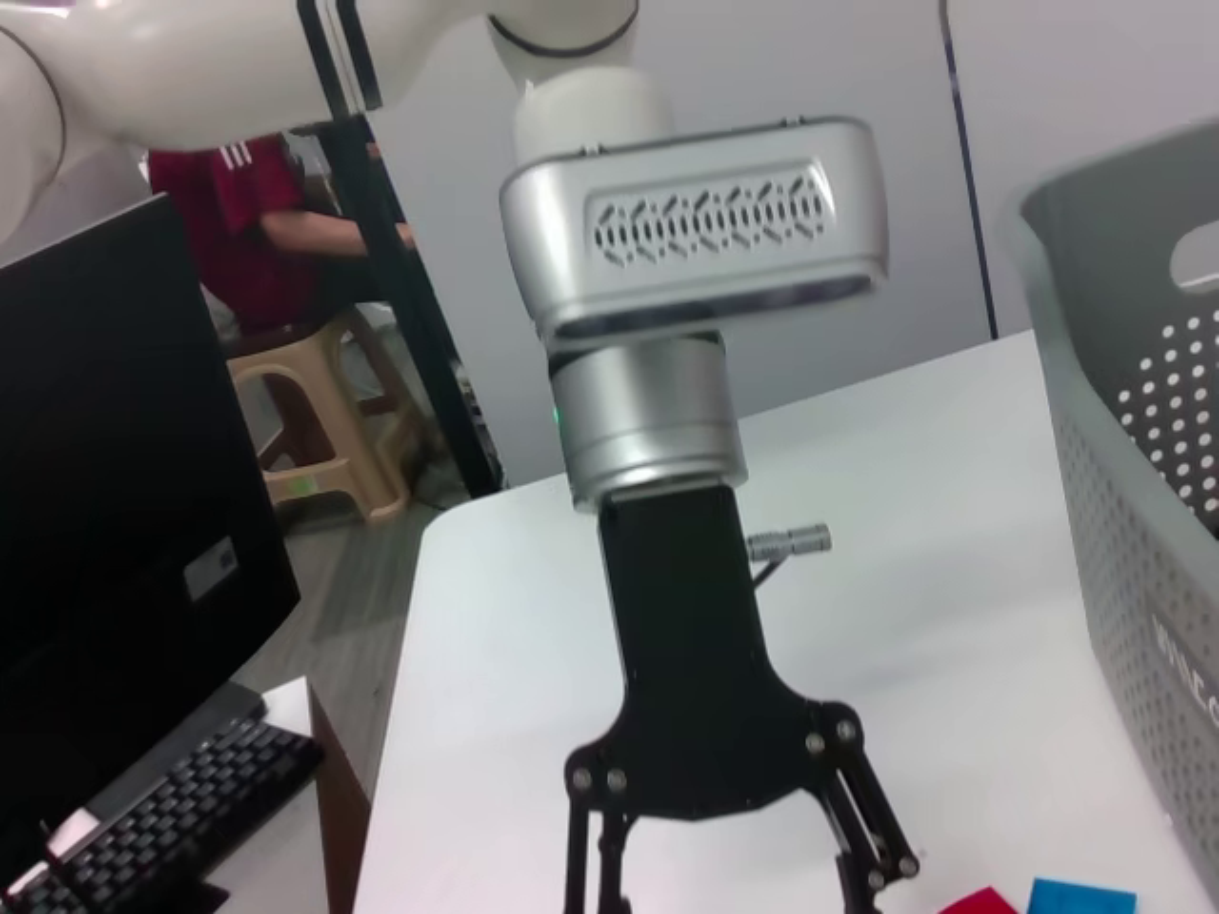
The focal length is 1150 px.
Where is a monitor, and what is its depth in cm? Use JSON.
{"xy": [115, 516], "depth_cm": 77.8}
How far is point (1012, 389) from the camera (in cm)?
68.4
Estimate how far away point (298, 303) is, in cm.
234.9
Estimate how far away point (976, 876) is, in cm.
40.3
